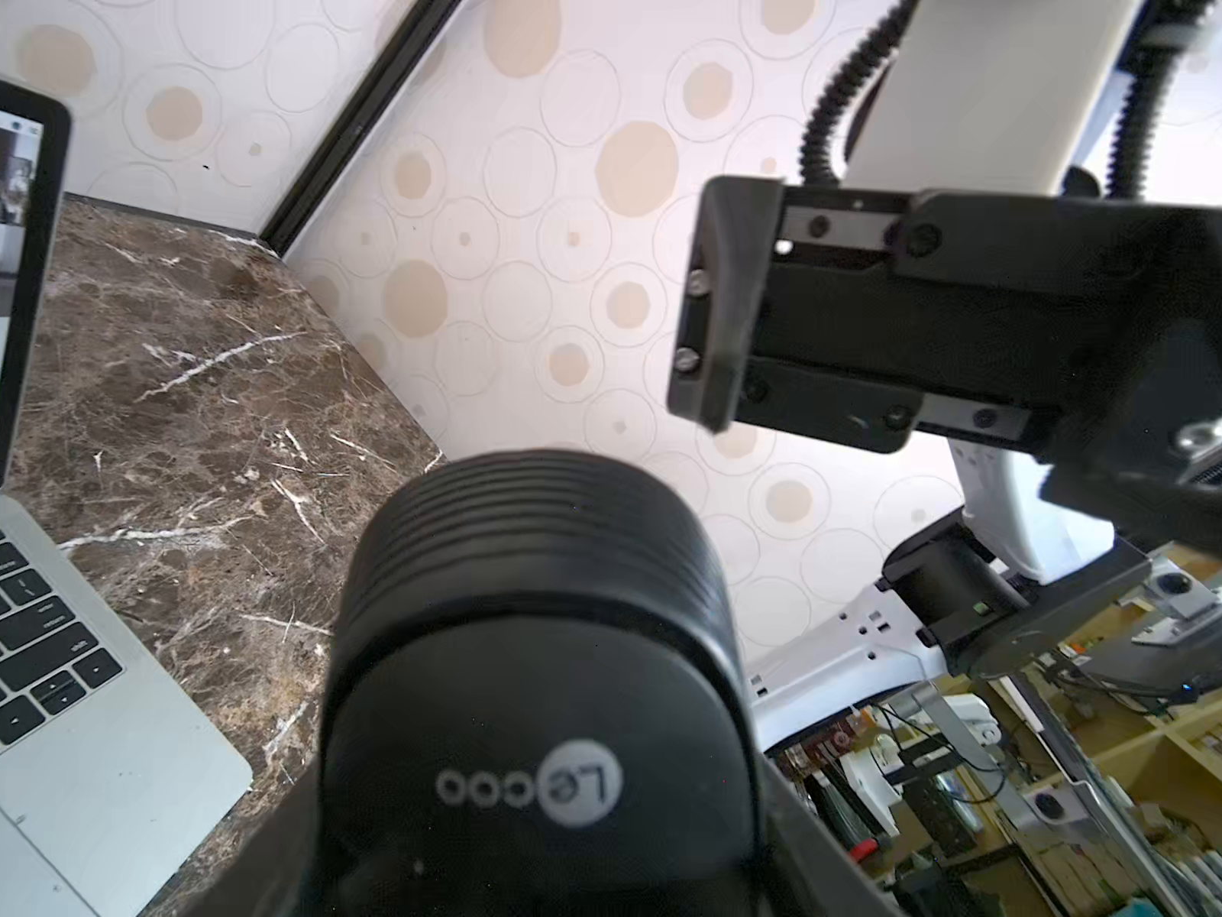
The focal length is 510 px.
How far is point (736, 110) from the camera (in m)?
0.628
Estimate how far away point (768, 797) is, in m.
0.079
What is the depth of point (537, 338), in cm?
74.1
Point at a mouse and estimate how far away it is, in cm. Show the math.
Location: (541, 675)
Edge pixels: (324, 683), (745, 683)
Apparent size = 745 - 324 = 421 px
Real size ≈ 5.0 cm
Depth = focal length · real size / apparent size = 510 · 5.0 / 421 = 6.1 cm
